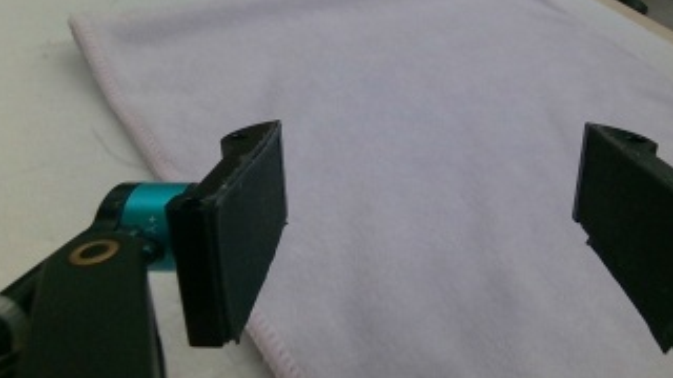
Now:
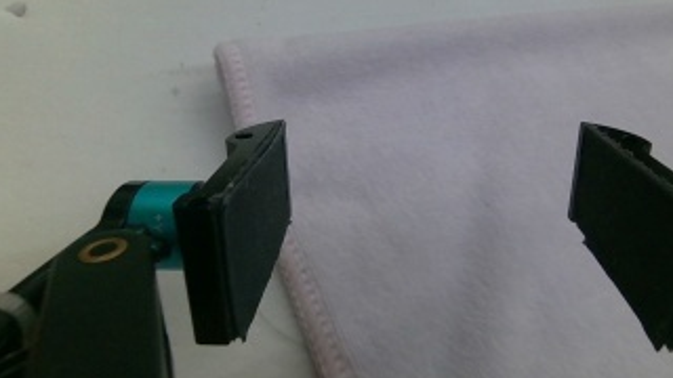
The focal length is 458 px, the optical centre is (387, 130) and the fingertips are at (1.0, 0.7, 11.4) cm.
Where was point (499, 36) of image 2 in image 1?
[290, 1]
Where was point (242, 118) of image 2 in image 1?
[104, 79]
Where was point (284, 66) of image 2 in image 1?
[125, 31]
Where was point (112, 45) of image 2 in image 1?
out of view
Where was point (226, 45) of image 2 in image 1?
[77, 16]
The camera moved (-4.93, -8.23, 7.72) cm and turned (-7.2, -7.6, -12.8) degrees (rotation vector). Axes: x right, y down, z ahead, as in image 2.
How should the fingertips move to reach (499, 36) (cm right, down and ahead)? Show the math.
Match in image 1: (290, 1)
Lens distortion: small
With the camera's turn undone = (290, 1) rotated by (7.2, 7.6, 12.8) degrees = (387, -73)
Parallax in x = 387 - 499 = -112 px
Pixels from centre = 387 - 387 = 0 px
Depth = (focal length * move right - pixels from centre * move ahead) / parallax = (458 * (-4.93) - 0 * 7.72) / (-112) = (-2257.94 - 0) / (-112) = -2257.94 / (-112) = 20.2 cm
Right of the camera = (x - centre x) * depth / focal length = (499 - 387) * 20.2 / 458 = 4.9 cm
Down from the camera = (y - centre y) * depth / focal length = (36 - 130) * 20.2 / 458 = -4.1 cm
Offset = (right, down, depth) - fingertips = (4.9, -4.1, 20.2) - (1.0, 0.7, 11.4) = (3.9, -4.8, 8.8) cm
Between the fingers? no
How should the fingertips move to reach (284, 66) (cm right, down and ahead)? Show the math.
Match in image 1: (125, 31)
Lens distortion: small
With the camera's turn undone = (125, 31) rotated by (7.2, 7.6, 12.8) degrees = (224, -72)
Parallax in y = -72 - 66 = -138 px
Pixels from centre = -72 - 130 = -202 px
Depth = (focal length * move down - pixels from centre * move ahead) / parallax = (458 * (-8.23) - (-202) * 7.72) / (-138) = (-3769.34 - (-1559.44)) / (-138) = -2209.9 / (-138) = 16.0 cm
Right of the camera = (x - centre x) * depth / focal length = (284 - 387) * 16.0 / 458 = -3.6 cm
Down from the camera = (y - centre y) * depth / focal length = (66 - 130) * 16.0 / 458 = -2.2 cm
Offset = (right, down, depth) - fingertips = (-3.6, -2.2, 16.0) - (1.0, 0.7, 11.4) = (-4.6, -2.9, 4.6) cm
Between the fingers? no
